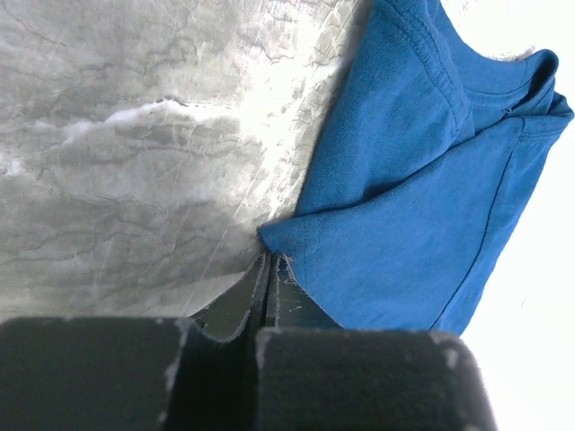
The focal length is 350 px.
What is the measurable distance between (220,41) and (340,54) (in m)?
0.050

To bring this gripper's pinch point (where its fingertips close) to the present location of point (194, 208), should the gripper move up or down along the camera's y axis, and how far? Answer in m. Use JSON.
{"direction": "up", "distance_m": 0.021}

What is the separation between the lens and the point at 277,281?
10.6cm

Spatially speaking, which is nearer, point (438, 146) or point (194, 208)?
point (194, 208)

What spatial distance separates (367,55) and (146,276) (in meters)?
0.112

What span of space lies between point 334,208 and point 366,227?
1.00 inches

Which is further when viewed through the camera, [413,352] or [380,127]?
[380,127]

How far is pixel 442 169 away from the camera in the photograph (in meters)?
0.189

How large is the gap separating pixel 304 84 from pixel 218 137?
0.125ft

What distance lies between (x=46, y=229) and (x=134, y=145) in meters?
0.033

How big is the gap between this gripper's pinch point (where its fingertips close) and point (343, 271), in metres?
0.047

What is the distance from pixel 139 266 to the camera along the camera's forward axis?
0.117 meters

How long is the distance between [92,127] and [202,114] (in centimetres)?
3.1

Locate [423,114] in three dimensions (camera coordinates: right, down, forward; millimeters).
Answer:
(62, -47, 158)

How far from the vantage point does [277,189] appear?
14.0 cm

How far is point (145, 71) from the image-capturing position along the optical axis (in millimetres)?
94

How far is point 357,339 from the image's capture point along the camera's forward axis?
0.106ft

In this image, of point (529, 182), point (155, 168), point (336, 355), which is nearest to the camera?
point (336, 355)

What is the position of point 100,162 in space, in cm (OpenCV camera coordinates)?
(-5.1, -1.5, 9.6)

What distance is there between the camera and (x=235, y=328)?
2.82 inches

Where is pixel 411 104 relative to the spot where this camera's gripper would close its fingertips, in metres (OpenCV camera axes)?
(0.060, -0.067, 0.003)

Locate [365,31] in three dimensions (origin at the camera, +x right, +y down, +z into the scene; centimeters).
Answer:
(2.9, -6.9, 12.9)

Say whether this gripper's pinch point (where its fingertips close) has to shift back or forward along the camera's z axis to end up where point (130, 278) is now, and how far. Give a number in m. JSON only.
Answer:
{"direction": "back", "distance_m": 0.033}

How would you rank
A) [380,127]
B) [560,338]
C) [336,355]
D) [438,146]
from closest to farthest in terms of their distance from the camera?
[336,355] < [380,127] < [438,146] < [560,338]

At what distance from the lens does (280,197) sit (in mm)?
143

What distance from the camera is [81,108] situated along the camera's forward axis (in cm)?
8.8

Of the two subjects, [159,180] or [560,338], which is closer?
[159,180]
